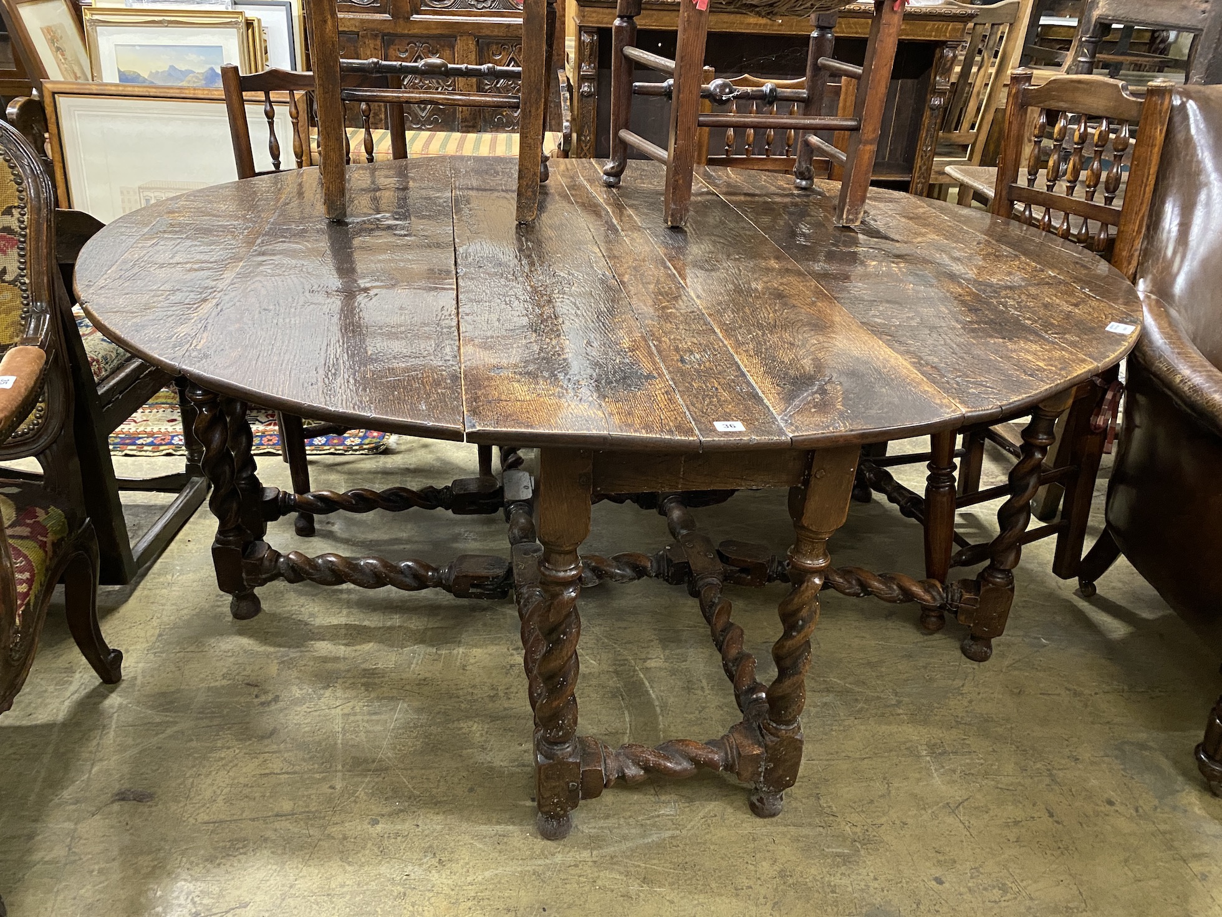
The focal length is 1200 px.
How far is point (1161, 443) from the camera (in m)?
2.453
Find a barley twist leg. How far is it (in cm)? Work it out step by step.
Position in the image: (800, 619)
Opposite edges: (764, 817), (830, 450)
Span in pixels = √((830 − 764)² + (817 − 450)²) = 373 px
Actual span ≈ 63.3 cm
Distance from the camera = focal length × actual span / span in pixels = 1200 × 63.3 / 373 = 203.6 cm
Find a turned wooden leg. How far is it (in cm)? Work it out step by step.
Position in the image: (560, 632)
Opposite edges: (552, 838), (563, 449)
Span in pixels = √((563 − 552)² + (838 − 449)²) = 389 px
Actual span ≈ 64.7 cm
Distance from the camera = focal length × actual span / span in pixels = 1200 × 64.7 / 389 = 199.6 cm
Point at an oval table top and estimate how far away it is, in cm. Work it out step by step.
Position in the image: (604, 304)
Opposite edges: (76, 281), (1139, 325)
Span in pixels = √((1139 − 76)² + (325 − 281)²) = 1064 px
Actual span ≈ 182.8 cm
Distance from the camera = focal length × actual span / span in pixels = 1200 × 182.8 / 1064 = 206.2 cm
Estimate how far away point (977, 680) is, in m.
2.621
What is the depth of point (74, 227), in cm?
264.5
